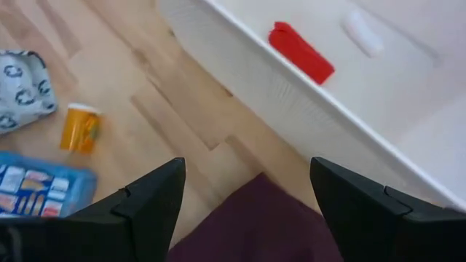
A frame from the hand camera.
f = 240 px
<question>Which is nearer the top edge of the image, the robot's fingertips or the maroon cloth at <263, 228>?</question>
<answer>The robot's fingertips are closer to the top edge than the maroon cloth at <263, 228>.</answer>
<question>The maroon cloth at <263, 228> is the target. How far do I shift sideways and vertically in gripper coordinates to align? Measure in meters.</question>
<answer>It's 0.023 meters right and 0.139 meters down in the gripper's frame.</answer>
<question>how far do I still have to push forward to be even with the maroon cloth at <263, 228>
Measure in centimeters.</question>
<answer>Estimated 11.4 centimeters.</answer>
